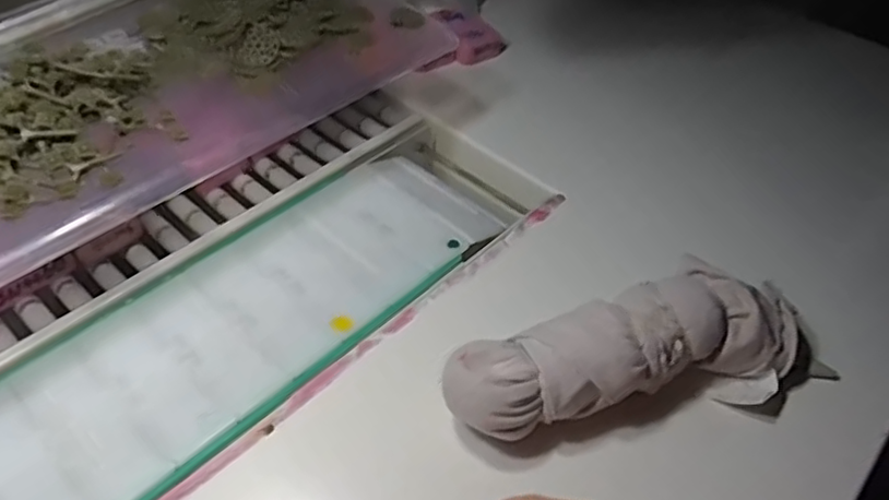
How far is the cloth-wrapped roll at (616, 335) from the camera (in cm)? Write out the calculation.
Edges: (440, 382), (812, 347)
Actual span ~ 21.4 cm
Span in the image = sqrt((812 - 440)**2 + (382 - 347)**2) = 374 px
Focal length ~ 680 px
Depth = focal length * actual span / span in the image = 680 * 21.4 / 374 = 38.9 cm
